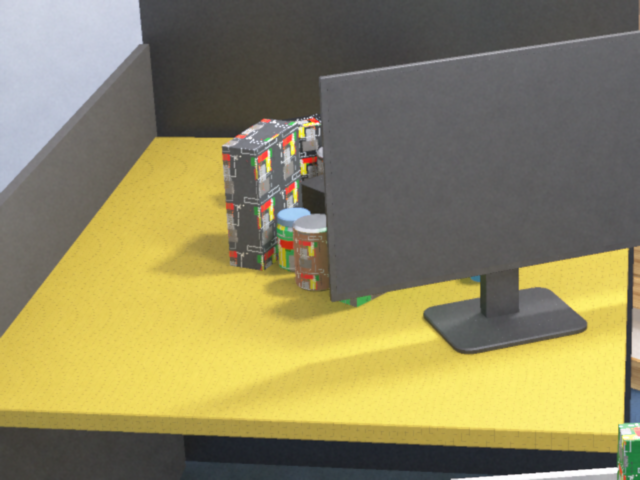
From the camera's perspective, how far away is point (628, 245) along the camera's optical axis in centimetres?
275.1

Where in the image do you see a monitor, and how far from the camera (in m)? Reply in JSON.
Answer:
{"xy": [483, 179], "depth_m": 2.626}

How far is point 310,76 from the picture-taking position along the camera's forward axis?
356.2 cm

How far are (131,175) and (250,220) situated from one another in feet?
1.840

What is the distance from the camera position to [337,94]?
2.502 metres

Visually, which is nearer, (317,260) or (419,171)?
(419,171)

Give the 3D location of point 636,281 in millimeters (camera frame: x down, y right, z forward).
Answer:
(103, 782, 4349)

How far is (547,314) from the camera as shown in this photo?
272.9 cm

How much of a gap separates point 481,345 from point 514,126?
331 millimetres

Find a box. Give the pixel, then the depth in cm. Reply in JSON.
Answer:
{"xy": [260, 189], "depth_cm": 291.3}

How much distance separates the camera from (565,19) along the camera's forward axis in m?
3.428

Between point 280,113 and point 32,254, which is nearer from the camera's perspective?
point 32,254

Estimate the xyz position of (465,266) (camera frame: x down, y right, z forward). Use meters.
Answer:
(0.040, 0.221, 2.669)

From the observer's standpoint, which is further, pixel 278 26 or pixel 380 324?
pixel 278 26

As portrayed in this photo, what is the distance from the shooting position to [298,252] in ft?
9.381

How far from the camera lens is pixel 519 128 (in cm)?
261.5

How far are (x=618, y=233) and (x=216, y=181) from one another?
926 mm

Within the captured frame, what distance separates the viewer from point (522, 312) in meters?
2.740

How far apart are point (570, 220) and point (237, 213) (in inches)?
22.70
